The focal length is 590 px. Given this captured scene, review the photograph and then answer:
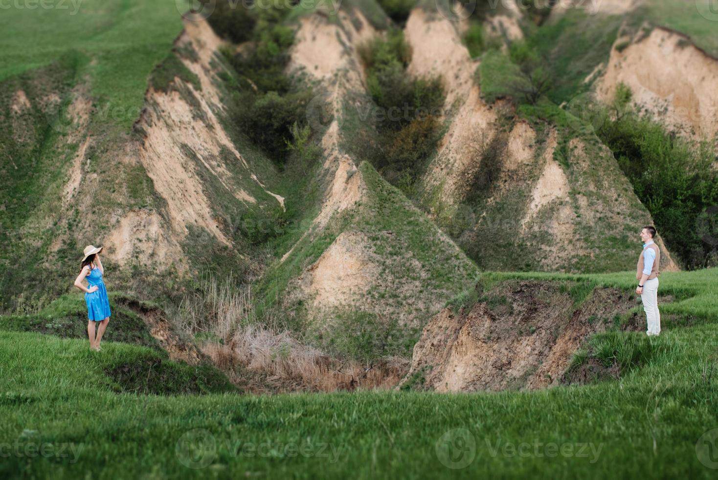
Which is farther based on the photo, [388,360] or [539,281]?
[388,360]

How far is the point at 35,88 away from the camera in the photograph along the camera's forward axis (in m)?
29.2

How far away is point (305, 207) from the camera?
1221 inches

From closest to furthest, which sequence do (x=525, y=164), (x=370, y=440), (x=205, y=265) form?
1. (x=370, y=440)
2. (x=205, y=265)
3. (x=525, y=164)

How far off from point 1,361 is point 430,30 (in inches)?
1511

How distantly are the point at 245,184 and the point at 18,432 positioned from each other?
27109 mm

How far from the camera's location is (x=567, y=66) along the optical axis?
42.8m

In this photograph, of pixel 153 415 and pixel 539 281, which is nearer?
pixel 153 415

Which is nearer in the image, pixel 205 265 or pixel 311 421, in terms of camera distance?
pixel 311 421

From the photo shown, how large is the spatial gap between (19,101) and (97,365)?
23561 millimetres

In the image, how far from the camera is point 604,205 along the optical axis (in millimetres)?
27750

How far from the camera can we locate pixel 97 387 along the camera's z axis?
874cm

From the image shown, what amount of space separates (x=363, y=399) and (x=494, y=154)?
26766 millimetres

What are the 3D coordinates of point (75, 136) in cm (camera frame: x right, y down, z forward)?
(-1320, -479, 2750)

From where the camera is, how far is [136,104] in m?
28.3

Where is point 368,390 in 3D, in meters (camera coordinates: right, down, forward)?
(0.13, 2.12, 8.34)

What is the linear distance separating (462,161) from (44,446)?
29.7 meters

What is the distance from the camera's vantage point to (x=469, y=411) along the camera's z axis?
19.7ft

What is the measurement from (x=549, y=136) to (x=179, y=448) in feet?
95.8

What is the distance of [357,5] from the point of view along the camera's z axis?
4578 cm

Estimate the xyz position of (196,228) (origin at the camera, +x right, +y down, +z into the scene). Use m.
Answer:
(-7.34, -0.50, 26.70)

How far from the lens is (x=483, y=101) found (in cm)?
3341

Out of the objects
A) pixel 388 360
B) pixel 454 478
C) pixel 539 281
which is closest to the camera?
pixel 454 478
